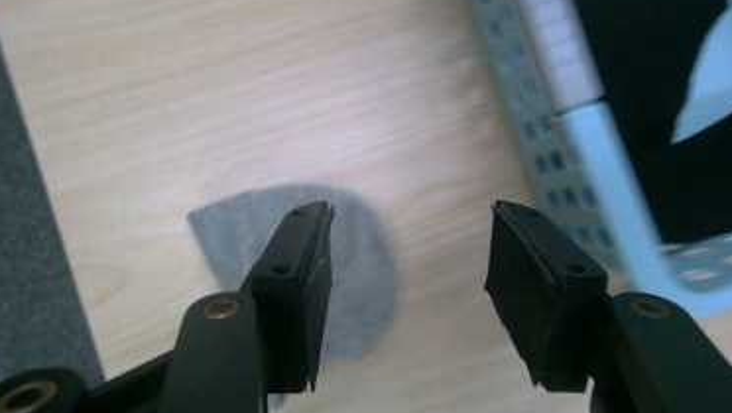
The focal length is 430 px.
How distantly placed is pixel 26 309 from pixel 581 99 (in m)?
1.039

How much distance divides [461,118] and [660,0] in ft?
0.335

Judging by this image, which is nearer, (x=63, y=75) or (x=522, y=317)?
(x=522, y=317)

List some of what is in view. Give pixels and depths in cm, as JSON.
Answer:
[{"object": "basket", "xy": [581, 158], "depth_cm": 11.7}, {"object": "grey sock", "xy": [351, 268], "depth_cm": 19.4}]

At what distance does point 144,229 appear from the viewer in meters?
0.195

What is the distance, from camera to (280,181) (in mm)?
197

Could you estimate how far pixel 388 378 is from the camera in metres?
0.197

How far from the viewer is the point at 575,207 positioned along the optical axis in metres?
0.157

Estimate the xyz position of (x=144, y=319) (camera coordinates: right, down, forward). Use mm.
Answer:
(-101, 52, 194)

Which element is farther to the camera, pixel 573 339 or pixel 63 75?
pixel 63 75

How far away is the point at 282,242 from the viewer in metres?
0.085

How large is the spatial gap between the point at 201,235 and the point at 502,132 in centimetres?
14.1

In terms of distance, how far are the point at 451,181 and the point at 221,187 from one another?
106 millimetres

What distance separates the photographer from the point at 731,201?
0.166 metres

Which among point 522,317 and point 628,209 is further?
point 628,209

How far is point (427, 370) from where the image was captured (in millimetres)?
197

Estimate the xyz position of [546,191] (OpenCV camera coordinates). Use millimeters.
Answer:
(77, -6, 182)

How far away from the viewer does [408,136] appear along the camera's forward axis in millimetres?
198
